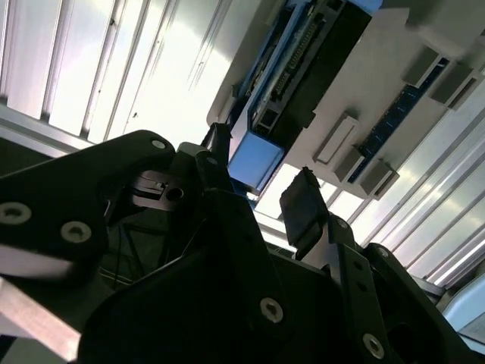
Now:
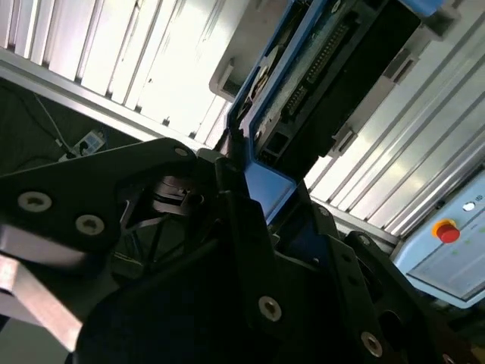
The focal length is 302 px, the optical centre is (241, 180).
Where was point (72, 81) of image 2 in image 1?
[37, 119]
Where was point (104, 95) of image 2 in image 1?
[78, 135]
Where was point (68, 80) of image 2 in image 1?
[32, 119]
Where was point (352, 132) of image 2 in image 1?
[391, 171]
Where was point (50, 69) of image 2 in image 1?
[8, 105]
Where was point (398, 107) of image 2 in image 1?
[449, 137]
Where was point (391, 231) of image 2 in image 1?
[435, 281]
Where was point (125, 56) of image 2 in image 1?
[102, 86]
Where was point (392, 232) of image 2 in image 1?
[436, 282]
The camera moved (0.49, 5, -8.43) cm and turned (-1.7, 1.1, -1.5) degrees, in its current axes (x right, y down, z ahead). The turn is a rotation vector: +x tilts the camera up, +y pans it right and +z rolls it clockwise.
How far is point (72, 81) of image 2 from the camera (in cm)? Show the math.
Same point in image 1: (37, 119)
Lens distortion: small
With the camera's turn undone = (37, 119) rotated by (1.7, -1.1, 1.5) degrees = (29, 103)
Disparity in x = 29 − 72 = -43 px
Pixels from centre = 29 − 241 = -212 px
Depth = (focal length × move right − pixels from centre × move ahead) / disparity = (302 × 0.49 − (-212) × (-8.43)) / (-43) = (147.98 − 1787.16) / (-43) = -1639.18 / (-43) = 38.1 cm
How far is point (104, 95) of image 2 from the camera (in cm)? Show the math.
Same point in image 1: (78, 135)
Lens distortion: small
With the camera's turn undone = (78, 135) rotated by (1.7, -1.1, 1.5) degrees = (71, 121)
Disparity in x = 71 − 104 = -33 px
Pixels from centre = 71 − 241 = -170 px
Depth = (focal length × move right − pixels from centre × move ahead) / disparity = (302 × 0.49 − (-170) × (-8.43)) / (-33) = (147.98 − 1433.1) / (-33) = -1285.12 / (-33) = 38.9 cm
